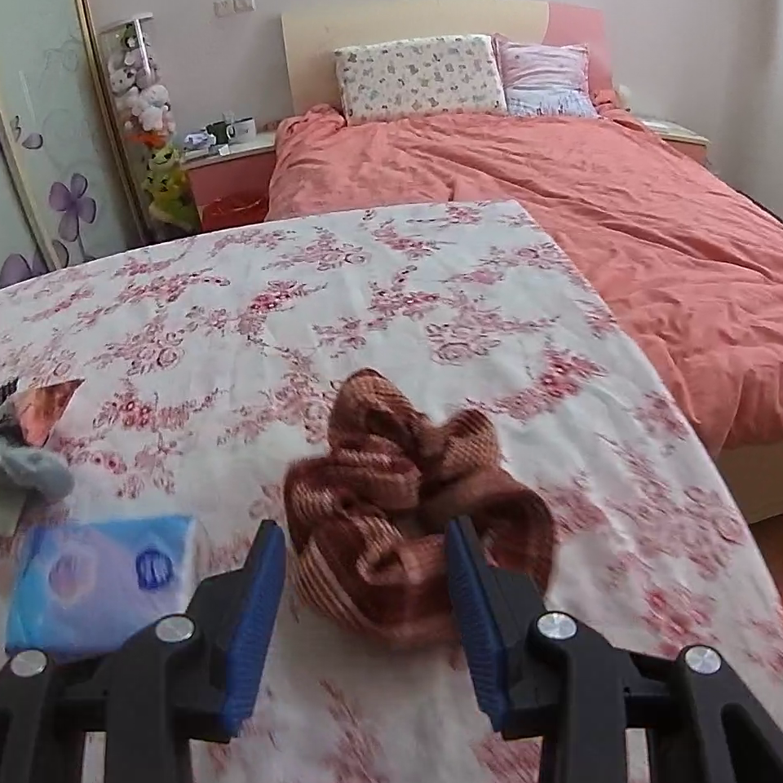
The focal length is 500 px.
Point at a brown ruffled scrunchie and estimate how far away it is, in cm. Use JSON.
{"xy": [371, 506], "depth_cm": 14.4}
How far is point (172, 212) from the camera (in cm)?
206.8
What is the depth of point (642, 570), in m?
0.147
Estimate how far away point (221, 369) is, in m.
0.249
